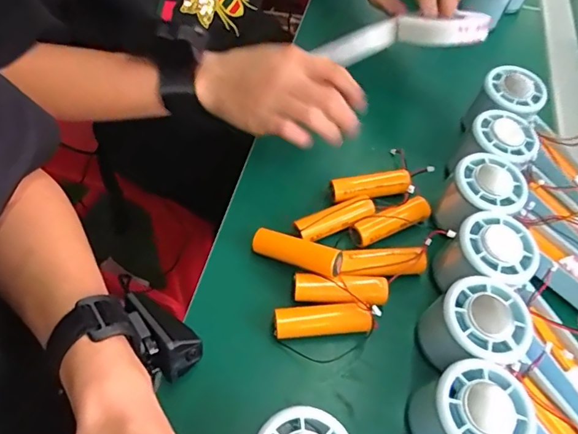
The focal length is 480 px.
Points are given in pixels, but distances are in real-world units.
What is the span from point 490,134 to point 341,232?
15.2cm

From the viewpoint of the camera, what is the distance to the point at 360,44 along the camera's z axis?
45.5 cm

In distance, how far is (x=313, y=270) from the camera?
372 millimetres

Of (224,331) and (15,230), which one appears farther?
(224,331)

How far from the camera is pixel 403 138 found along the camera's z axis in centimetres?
50.1

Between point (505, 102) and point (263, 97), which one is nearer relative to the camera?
point (263, 97)

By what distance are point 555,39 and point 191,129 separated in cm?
49.3

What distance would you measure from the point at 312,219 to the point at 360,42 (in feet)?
0.597

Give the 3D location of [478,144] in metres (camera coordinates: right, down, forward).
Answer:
(0.158, -0.061, 0.408)

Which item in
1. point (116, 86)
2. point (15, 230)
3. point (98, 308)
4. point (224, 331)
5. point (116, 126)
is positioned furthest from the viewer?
point (116, 126)

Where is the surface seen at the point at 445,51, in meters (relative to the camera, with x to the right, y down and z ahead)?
(0.202, -0.214, 0.625)

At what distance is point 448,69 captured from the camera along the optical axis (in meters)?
0.622

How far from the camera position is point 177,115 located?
0.564 m

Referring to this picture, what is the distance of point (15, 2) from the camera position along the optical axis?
1.324 feet

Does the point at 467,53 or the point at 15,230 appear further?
the point at 467,53

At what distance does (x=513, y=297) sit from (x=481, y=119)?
0.551 feet

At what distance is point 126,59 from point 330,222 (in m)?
0.236

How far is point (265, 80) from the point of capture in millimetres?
399

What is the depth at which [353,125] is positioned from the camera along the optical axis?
1.350 ft

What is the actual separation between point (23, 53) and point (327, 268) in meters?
0.342

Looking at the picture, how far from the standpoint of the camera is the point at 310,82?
1.304 feet

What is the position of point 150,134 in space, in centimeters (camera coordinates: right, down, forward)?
(-17.7, -10.6, 59.9)

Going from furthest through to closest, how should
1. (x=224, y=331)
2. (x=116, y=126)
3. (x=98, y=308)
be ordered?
1. (x=116, y=126)
2. (x=224, y=331)
3. (x=98, y=308)
